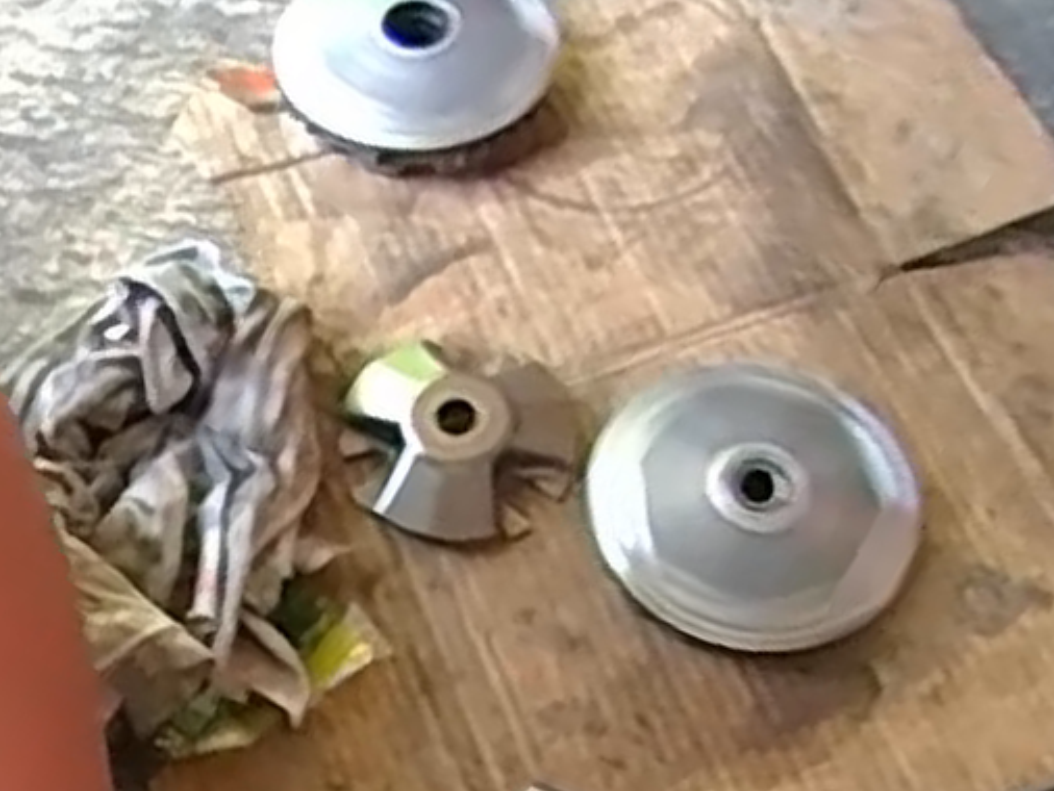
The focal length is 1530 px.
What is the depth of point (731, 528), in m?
0.537
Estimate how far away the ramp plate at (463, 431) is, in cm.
57.0
